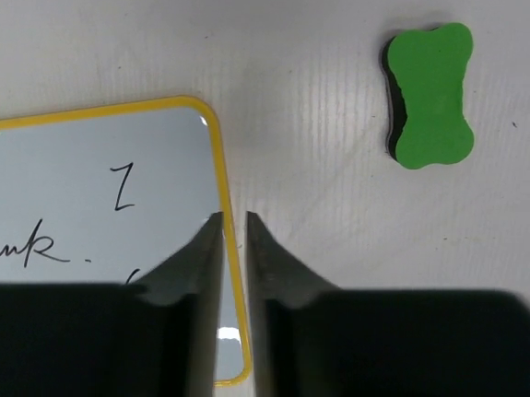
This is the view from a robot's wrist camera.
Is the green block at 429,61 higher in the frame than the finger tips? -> Yes.
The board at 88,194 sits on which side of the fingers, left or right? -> My answer: left.
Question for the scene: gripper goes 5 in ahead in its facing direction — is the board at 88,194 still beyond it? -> no
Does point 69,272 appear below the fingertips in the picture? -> Yes.
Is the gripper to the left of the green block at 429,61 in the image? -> yes
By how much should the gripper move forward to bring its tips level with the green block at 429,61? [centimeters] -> Still 8.1 cm.
